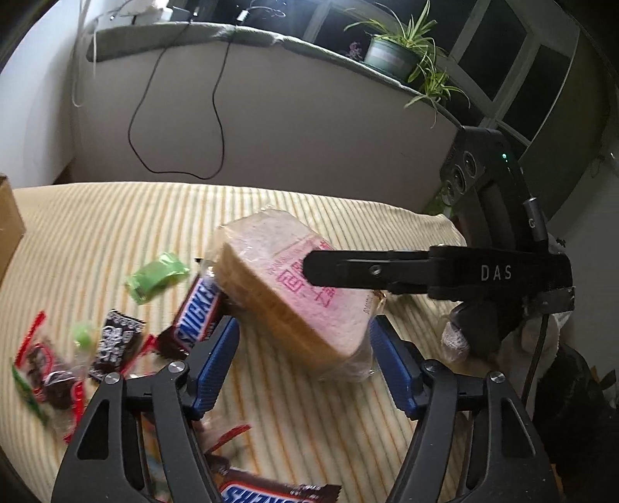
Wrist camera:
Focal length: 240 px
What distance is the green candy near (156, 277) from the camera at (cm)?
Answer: The camera is 14.3 cm from the green candy near (156, 277).
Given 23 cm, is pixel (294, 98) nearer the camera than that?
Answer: No.
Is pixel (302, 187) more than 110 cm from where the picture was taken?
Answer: No.
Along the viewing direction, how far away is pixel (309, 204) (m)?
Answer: Roughly 0.264 m.
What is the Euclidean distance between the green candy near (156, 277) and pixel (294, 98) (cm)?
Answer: I'd say 46.6 cm.
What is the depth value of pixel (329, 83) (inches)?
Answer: Close to 16.4 in.
